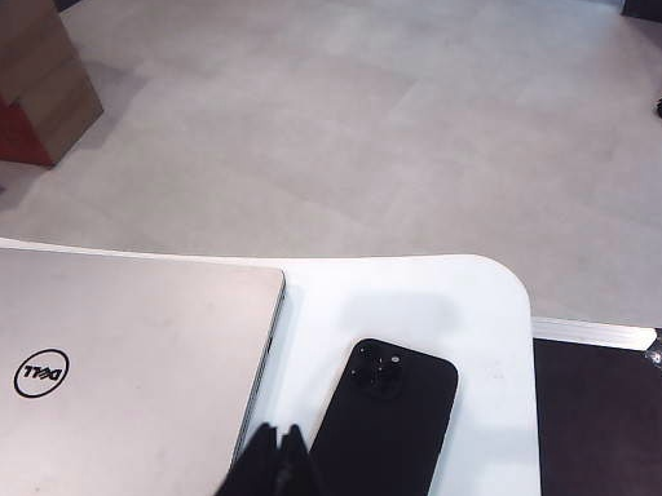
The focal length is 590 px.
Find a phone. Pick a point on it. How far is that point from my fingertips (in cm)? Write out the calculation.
Where the fingertips would meet: at (282, 450), depth ≈ 9.6 cm
Phone: at (376, 446), depth ≈ 39.0 cm
Forward = object depth - fingertip depth = 39.0 - 9.6 = 29.4 cm
Right of the fingertips ≈ 3.5 cm
Down from the fingertips ≈ 11.2 cm
Distance = √(forward² + right² + down²) = √(29.4² + 3.5² + 11.2²) = 31.7 cm
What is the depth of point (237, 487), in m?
0.082
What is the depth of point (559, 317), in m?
1.242
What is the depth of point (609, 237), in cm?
137.6
